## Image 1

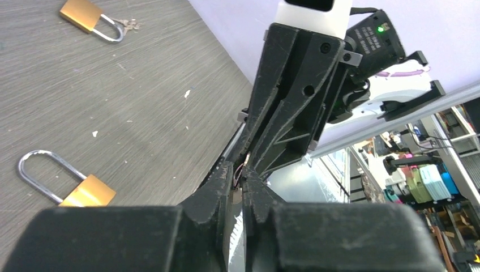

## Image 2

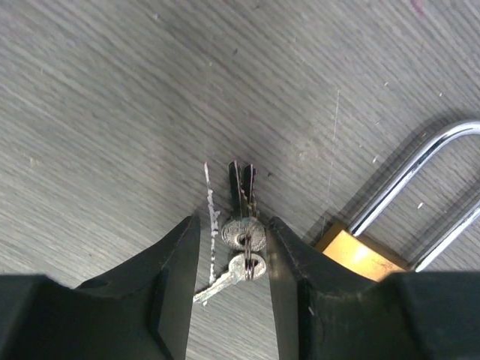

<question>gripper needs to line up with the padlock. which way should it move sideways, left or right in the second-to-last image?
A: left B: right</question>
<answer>A</answer>
